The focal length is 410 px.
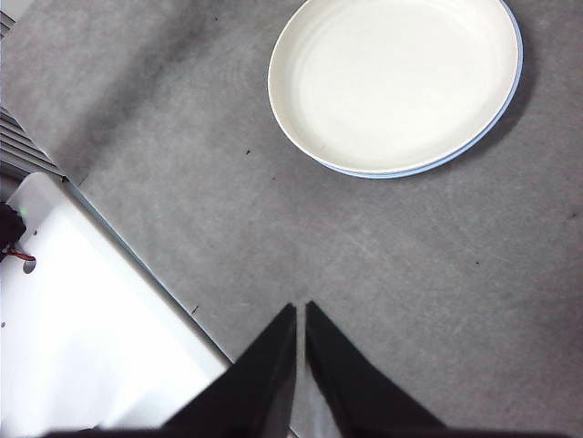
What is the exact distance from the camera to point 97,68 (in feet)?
1.71

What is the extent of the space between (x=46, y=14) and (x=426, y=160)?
0.60 m

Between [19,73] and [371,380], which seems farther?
[19,73]

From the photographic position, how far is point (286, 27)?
39.4cm

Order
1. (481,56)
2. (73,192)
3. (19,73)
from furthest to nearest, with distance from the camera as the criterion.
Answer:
1. (19,73)
2. (73,192)
3. (481,56)

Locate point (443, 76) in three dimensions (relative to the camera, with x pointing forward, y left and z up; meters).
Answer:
(0.351, -0.123, 0.120)

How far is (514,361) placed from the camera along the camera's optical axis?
0.28 metres

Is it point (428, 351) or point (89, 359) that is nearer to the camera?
point (428, 351)

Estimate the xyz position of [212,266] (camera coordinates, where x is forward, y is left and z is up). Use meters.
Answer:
(0.381, 0.080, -0.046)

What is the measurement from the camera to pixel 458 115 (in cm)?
33.3

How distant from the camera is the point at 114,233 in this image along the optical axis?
0.44m

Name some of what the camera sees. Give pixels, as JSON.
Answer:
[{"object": "slim blue ring", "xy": [501, 113]}]

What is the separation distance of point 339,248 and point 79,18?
0.50m

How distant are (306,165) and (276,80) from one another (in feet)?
0.28

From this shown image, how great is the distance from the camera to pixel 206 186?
0.41 m

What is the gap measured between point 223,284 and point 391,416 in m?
0.32

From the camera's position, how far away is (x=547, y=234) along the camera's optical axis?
0.29 meters

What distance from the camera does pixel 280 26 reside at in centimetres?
43.9
